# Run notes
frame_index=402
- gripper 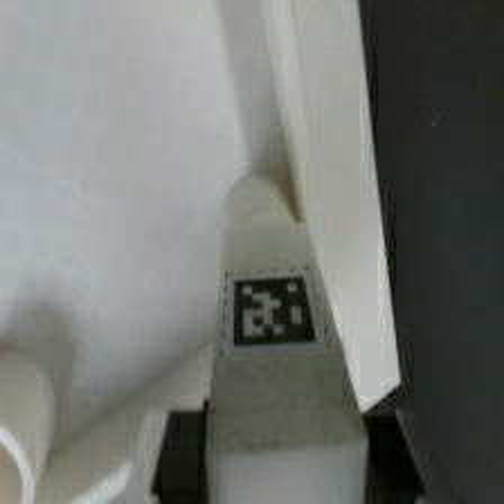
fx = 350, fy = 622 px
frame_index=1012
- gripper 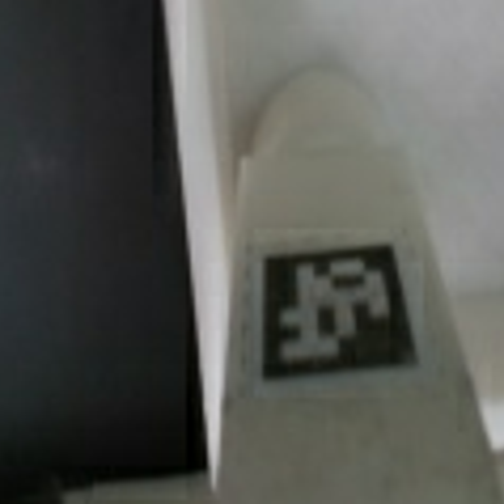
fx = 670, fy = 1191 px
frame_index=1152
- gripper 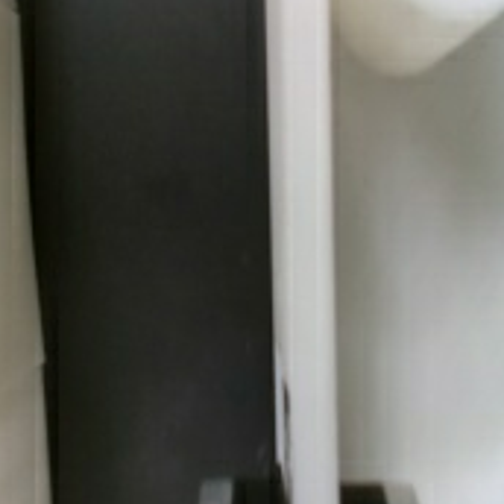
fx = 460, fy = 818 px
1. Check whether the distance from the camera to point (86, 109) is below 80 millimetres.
no
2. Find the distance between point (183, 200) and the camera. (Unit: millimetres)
about 119 millimetres
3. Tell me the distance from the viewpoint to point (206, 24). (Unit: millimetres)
about 118 millimetres
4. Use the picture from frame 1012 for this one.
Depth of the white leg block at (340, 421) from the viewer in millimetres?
about 78 millimetres
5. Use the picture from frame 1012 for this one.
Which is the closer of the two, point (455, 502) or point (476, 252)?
point (455, 502)
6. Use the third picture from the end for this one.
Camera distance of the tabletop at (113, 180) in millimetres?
about 141 millimetres
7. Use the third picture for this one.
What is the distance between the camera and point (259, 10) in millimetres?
about 117 millimetres
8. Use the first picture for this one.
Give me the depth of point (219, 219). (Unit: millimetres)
about 151 millimetres
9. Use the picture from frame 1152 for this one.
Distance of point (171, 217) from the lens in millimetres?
about 120 millimetres
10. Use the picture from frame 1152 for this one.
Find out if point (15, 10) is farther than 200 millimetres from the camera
no
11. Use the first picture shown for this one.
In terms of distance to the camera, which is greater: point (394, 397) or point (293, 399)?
point (394, 397)
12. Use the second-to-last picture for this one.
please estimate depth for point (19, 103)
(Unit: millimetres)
about 154 millimetres
